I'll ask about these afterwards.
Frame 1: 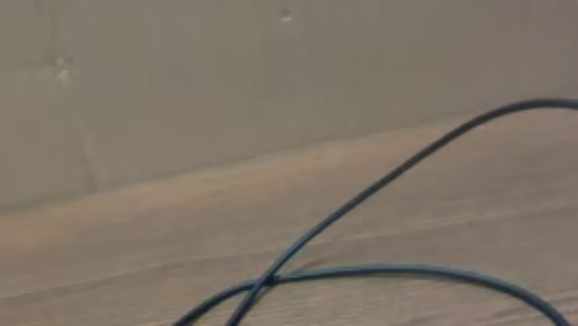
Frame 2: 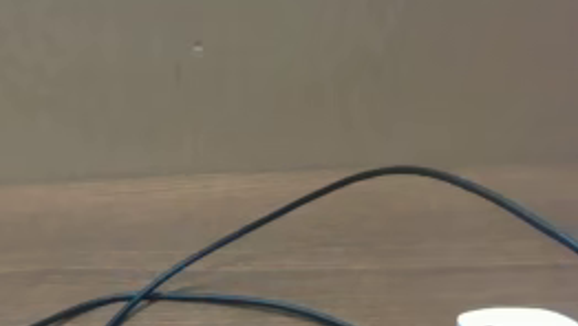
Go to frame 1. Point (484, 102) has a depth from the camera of 25.0 inches.
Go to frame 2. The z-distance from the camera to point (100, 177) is 24.6 inches.
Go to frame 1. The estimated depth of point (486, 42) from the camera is 24.2 inches.
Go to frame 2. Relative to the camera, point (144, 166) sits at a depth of 24.6 inches.
